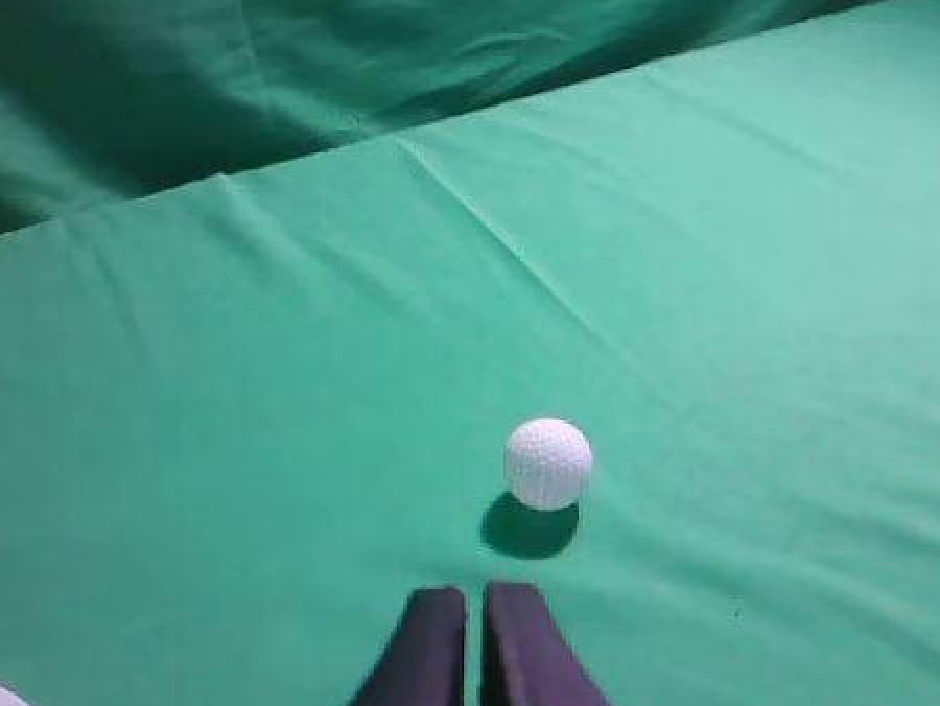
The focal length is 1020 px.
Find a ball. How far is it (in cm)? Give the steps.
Location: (550, 458)
Edges: (549, 418), (549, 510)
Apparent size = 510 - 418 = 92 px
Physical size ~ 3.7 cm
Depth = focal length * physical size / apparent size = 1020 * 3.7 / 92 = 41.0 cm
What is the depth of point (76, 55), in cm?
56.6
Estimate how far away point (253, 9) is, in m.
0.599
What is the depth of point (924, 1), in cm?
83.9
